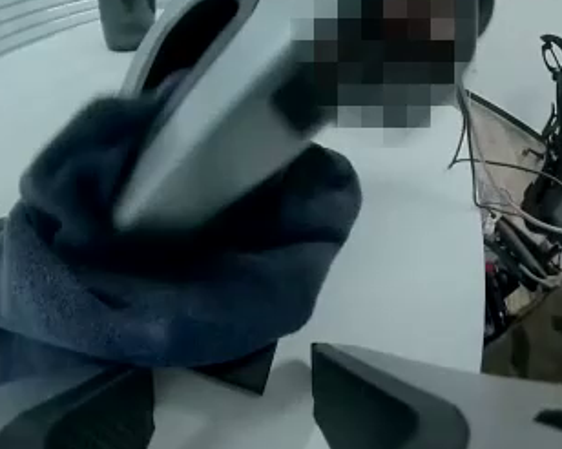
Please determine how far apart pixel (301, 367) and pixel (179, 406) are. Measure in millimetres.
Roughly 55mm.
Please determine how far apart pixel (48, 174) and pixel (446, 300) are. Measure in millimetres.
Roughly 211mm.
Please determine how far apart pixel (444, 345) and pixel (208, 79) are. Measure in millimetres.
Roughly 172mm.
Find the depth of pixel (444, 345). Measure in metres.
Somewhere near 0.141m.
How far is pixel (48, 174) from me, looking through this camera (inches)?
2.9in, roughly.
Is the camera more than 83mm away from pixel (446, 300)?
Yes.
